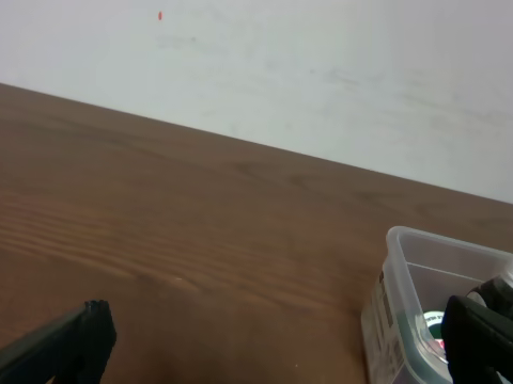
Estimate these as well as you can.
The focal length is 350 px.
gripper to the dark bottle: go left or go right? Right.
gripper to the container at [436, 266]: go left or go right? Right.
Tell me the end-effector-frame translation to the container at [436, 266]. 0.146 m right, 0.118 m down, 0.173 m forward.
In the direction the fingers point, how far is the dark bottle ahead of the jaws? Roughly 0.139 m.
